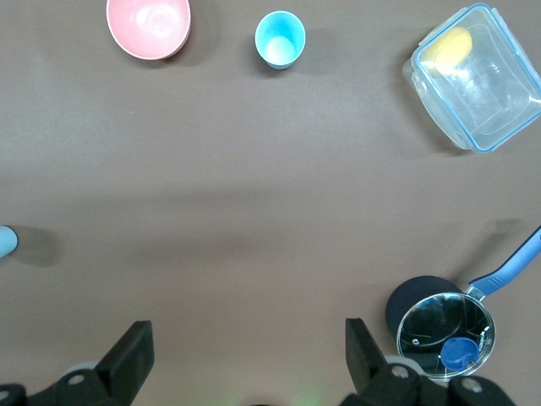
camera proximity the spot at (31, 392) vs the spot at (282, 157) - The spot at (282, 157)
straight-line distance the spot at (33, 306) to the spot at (282, 157) - 0.604 m
the spot at (37, 314) z distance from camera - 0.681 m
the spot at (393, 221) depth (from camera) - 0.616 m
sensor-to-spot at (33, 306) distance - 0.678 m
the spot at (472, 305) z-depth - 0.556 m
spatial distance the spot at (37, 314) to the spot at (393, 221) - 0.752 m
